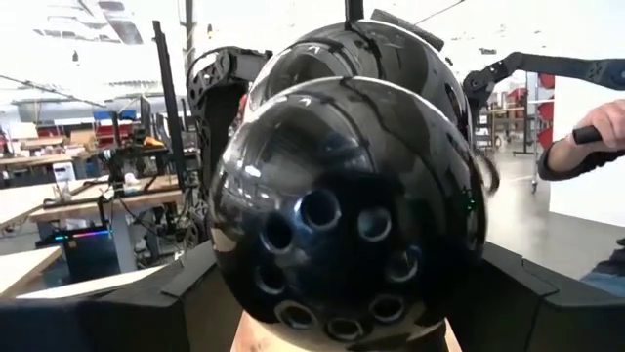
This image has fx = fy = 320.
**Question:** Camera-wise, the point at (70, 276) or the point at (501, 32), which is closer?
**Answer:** The point at (70, 276)

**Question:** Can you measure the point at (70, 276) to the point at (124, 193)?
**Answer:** 0.67 m

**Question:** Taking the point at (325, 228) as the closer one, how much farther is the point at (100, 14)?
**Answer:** 3.79 m

